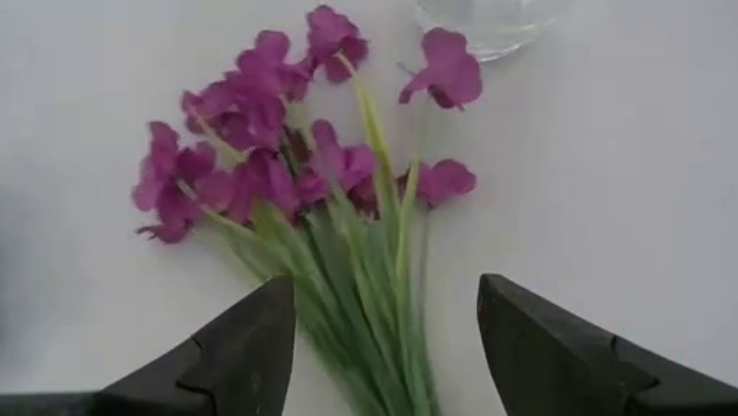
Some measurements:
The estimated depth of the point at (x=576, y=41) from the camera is twenty-four centimetres.
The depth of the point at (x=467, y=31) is twenty-one centimetres.
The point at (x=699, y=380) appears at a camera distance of six centimetres.
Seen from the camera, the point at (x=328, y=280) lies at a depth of twenty centimetres.
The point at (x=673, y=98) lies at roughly twenty-three centimetres from the camera.
